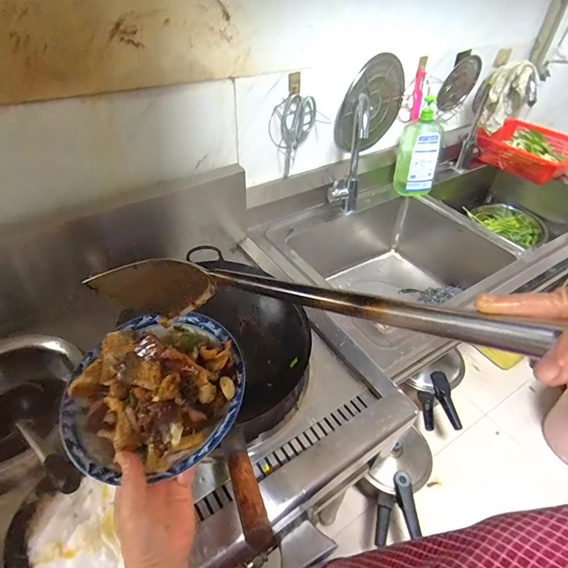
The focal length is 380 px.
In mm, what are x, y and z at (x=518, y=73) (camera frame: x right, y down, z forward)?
(663, -596, 1075)

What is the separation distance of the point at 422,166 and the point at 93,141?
91.6cm

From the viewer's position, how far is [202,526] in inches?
21.14

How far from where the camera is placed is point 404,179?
3.974 ft

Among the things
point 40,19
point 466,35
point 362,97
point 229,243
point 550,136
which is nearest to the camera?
point 40,19

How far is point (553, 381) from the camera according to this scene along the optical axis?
0.660 ft

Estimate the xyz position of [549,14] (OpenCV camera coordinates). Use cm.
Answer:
(90.5, -92.0, 129.5)

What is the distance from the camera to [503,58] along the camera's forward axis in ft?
4.09

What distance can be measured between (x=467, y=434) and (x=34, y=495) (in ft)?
4.21

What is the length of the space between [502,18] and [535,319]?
4.498ft

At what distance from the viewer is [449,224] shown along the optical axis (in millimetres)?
1165

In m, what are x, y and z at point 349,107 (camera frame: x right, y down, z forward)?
(0.181, -0.484, 1.041)

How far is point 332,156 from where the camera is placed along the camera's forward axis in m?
1.18

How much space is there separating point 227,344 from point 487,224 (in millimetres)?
1307

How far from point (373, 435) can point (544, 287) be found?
1231mm

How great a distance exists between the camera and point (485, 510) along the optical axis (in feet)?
4.18

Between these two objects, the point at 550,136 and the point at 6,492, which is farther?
the point at 550,136

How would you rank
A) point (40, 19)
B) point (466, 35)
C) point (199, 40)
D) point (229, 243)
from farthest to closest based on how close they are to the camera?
point (466, 35) > point (229, 243) > point (199, 40) > point (40, 19)

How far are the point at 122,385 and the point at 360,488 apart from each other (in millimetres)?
1133

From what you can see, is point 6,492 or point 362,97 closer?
point 6,492

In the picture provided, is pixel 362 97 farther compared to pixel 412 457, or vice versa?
pixel 412 457

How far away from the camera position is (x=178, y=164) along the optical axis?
2.928 feet

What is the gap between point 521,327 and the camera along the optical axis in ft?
0.74
